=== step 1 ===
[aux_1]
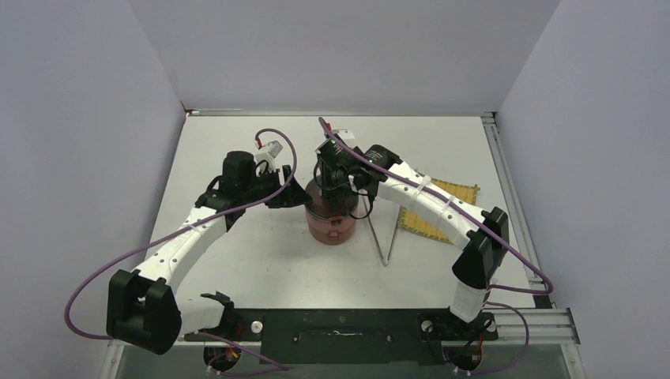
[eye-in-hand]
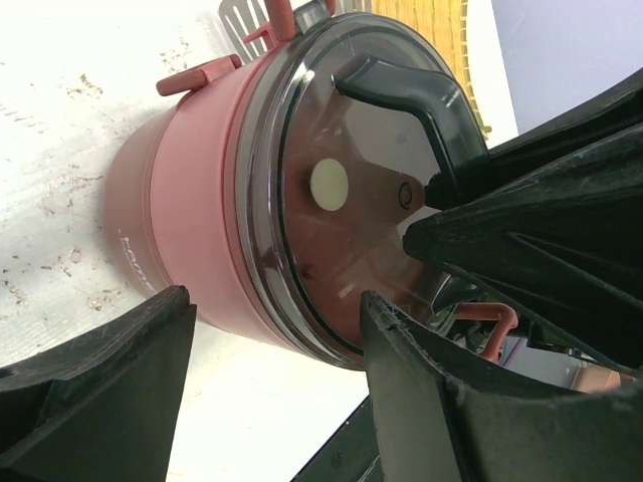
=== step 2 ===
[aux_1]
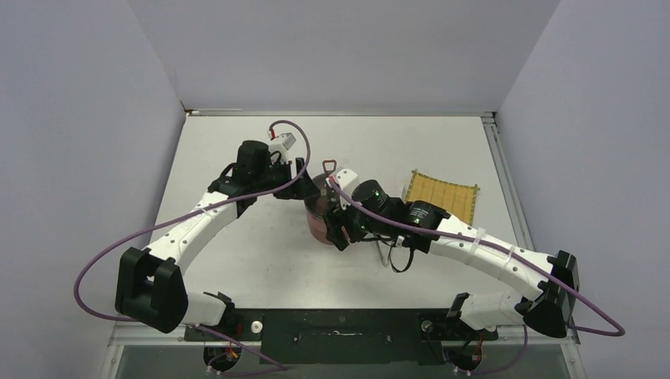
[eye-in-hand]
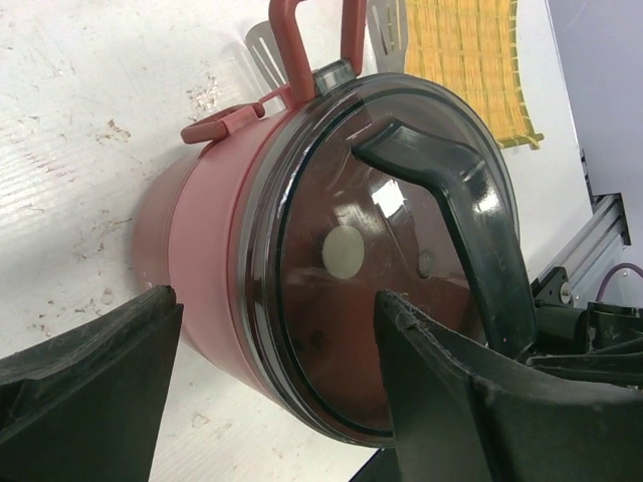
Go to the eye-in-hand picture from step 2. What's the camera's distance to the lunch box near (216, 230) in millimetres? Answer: About 151 millimetres.
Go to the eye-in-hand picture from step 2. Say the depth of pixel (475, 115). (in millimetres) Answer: About 187 millimetres.
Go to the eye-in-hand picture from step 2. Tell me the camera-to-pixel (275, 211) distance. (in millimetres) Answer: About 130 millimetres.
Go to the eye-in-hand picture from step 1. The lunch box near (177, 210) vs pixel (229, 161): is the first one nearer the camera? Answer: No.
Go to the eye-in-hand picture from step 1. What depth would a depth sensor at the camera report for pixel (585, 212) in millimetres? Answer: About 124 millimetres.
